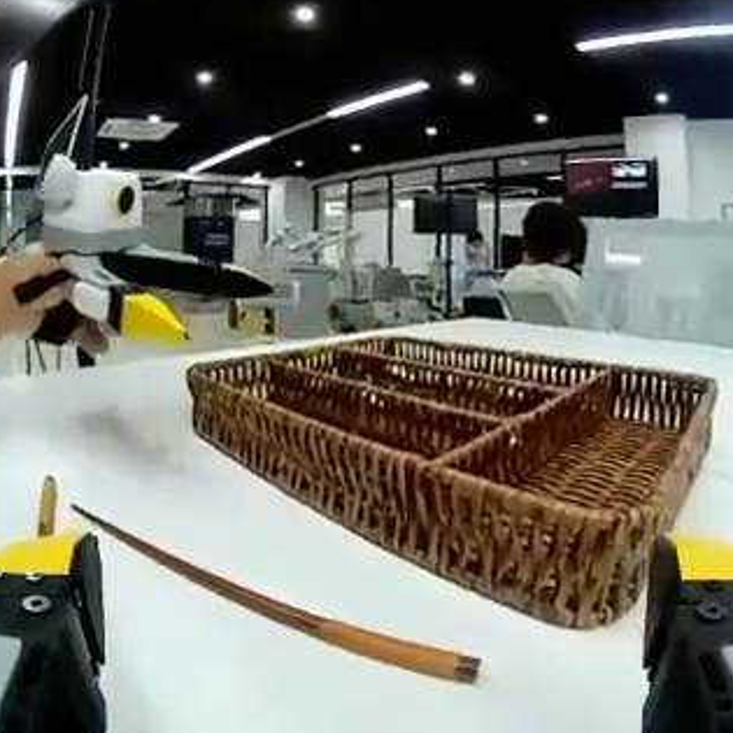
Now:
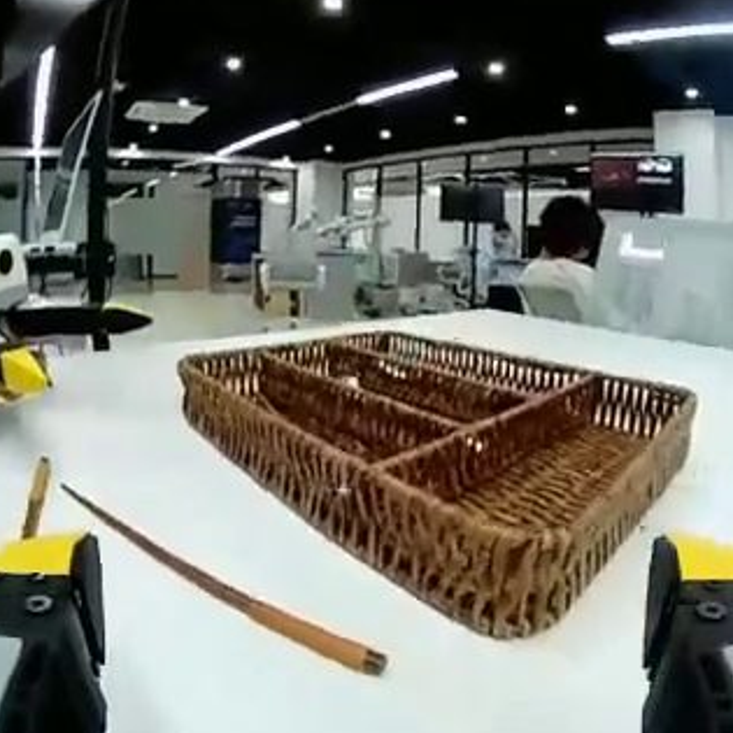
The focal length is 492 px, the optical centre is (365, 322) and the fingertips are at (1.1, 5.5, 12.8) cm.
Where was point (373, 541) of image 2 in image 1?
[436, 542]
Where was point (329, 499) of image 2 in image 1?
[381, 501]
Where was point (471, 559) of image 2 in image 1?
[554, 548]
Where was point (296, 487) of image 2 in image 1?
[338, 492]
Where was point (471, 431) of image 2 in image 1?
[515, 425]
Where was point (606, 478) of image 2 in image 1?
[642, 466]
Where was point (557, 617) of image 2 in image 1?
[633, 602]
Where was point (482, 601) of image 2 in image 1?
[565, 592]
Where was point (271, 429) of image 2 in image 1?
[306, 433]
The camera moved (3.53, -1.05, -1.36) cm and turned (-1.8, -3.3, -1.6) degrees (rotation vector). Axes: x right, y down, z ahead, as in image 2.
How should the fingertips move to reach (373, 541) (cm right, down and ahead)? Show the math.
Same point in image 1: (436, 542)
Lens distortion: large, but it mostly cancels out here
With the camera's turn undone = (436, 542) rotated by (1.8, 3.3, 1.6) degrees = (458, 528)
Shift in x = 458 - 373 = 85 px
Pixels from centre = 458 - 365 = 93 px
Depth = (focal length * move right - pixels from centre * move ahead) / shift = (492 * 3.53 - 93 * (-1.36)) / 85 = (1736.76 - (-126.48)) / 85 = 1863.24 / 85 = 21.9 cm
Right of the camera: about 0.4 cm
Down from the camera: about 10.5 cm
From the fingertips = (right, down, depth) - fingertips = (0.4, 10.5, 21.9) - (1.1, 5.5, 12.8) = (-0.7, 5.0, 9.1) cm
Would closing now pinch that exact spot? no
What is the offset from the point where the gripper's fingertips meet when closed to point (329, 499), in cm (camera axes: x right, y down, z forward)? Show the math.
Same point in image 1: (381, 501)
Lens distortion: small
With the camera's turn undone = (381, 501) rotated by (1.8, 3.3, 1.6) degrees = (404, 485)
Shift in x = 404 - 329 = 75 px
Pixels from centre = 404 - 365 = 39 px
Depth = (focal length * move right - pixels from centre * move ahead) / shift = (492 * 3.53 - 39 * (-1.36)) / 75 = (1736.76 - (-53.04)) / 75 = 1789.8 / 75 = 23.9 cm
Right of the camera: about -1.8 cm
Down from the camera: about 9.0 cm
From the fingertips = (right, down, depth) - fingertips = (-1.8, 9.0, 23.9) - (1.1, 5.5, 12.8) = (-2.9, 3.5, 11.1) cm
Would closing now pinch that exact spot? no
